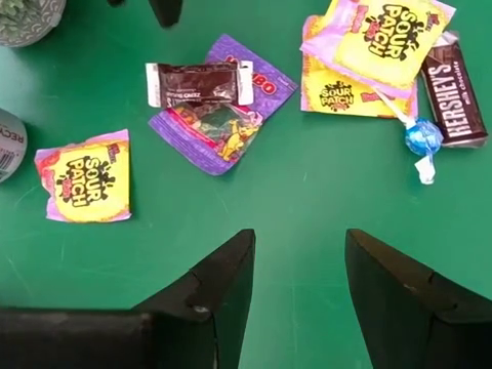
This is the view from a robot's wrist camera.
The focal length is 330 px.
<question>Could a parallel gripper set to 10 cm close around the yellow packet at pixel (91, 177)?</question>
<answer>yep</answer>
<question>I'm about to grab the brown bar at pixel (454, 97). How wide is it, in centimeters? Leave out the unit.</question>
<answer>2.8</answer>
